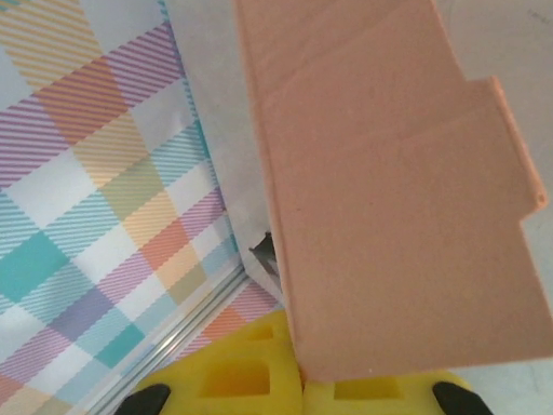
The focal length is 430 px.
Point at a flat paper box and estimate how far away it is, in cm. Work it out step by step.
Location: (385, 188)
Edge pixels: (262, 161), (512, 117)
Size in the image = sqrt((512 - 262)^2 + (161 - 117)^2) = 254 px
Physical size: about 4.3 cm
Depth = focal length * physical size / size in the image = 430 * 4.3 / 254 = 7.3 cm
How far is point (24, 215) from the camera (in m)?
0.525
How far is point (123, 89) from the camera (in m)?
0.538
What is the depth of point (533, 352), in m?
0.056
